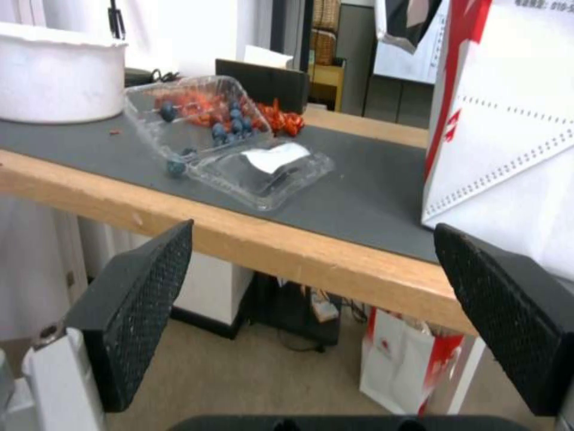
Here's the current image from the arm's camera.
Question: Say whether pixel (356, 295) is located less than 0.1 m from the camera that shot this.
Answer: No

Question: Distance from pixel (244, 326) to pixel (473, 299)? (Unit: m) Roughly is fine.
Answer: 1.26

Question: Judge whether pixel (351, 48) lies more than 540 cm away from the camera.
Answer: No

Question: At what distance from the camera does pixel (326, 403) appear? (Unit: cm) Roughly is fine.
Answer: 107

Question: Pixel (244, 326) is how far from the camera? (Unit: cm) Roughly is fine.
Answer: 129

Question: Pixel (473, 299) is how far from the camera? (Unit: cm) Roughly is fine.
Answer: 10

